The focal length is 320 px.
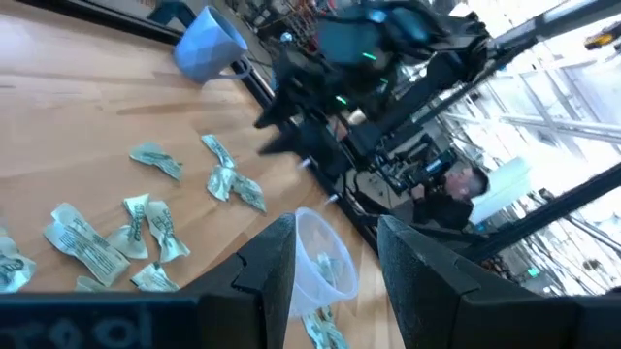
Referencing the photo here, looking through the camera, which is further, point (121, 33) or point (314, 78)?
point (121, 33)

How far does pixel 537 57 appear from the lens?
3.448 metres

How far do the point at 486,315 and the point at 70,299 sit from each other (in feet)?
0.194

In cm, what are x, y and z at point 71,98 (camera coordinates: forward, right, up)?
(29.0, -22.5, 7.4)

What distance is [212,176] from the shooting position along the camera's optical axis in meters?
0.397

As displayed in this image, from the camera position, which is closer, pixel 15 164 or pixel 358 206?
pixel 15 164

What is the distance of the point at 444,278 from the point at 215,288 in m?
0.046

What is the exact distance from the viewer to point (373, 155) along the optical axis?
2.340ft

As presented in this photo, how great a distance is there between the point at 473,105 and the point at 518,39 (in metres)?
2.503

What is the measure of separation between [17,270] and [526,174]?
402.6 cm

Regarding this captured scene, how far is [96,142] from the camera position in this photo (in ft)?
0.929

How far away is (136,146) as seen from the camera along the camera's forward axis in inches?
12.63

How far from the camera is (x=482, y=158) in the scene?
417.4 cm

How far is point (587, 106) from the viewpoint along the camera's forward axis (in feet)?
10.853

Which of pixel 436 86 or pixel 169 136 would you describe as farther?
pixel 436 86

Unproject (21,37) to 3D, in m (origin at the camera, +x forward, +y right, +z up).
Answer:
(0.288, -0.269, 0.130)

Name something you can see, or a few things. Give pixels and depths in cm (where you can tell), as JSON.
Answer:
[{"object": "cup", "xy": [325, 262], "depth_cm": 38.2}, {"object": "person", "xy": [466, 184]}]

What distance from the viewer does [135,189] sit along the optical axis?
0.286 meters
